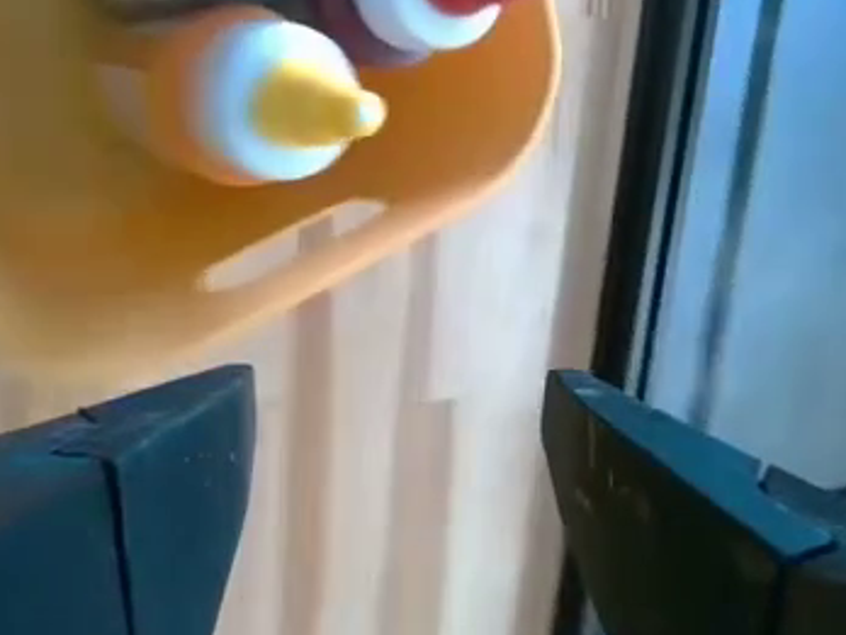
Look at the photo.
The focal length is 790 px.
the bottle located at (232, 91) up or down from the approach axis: up
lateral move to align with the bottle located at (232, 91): 2.9 cm left
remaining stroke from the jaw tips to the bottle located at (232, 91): 4.7 cm
